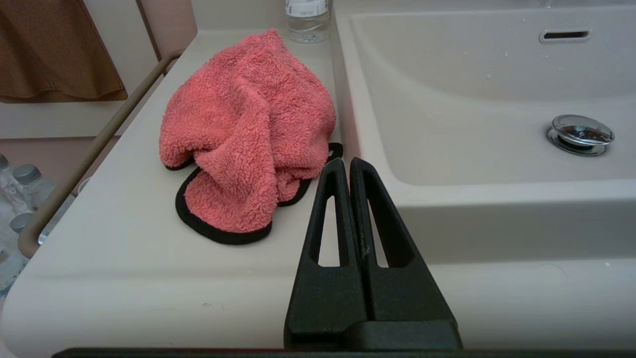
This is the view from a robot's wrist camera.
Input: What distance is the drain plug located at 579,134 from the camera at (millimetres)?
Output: Around 396 mm.
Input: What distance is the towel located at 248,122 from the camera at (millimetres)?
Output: Around 214 mm.
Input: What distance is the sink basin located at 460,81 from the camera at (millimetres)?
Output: Around 462 mm.
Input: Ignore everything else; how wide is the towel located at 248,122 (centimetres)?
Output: Close to 15.1 cm.
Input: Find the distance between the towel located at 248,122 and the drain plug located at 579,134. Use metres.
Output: I'd say 0.414 m.
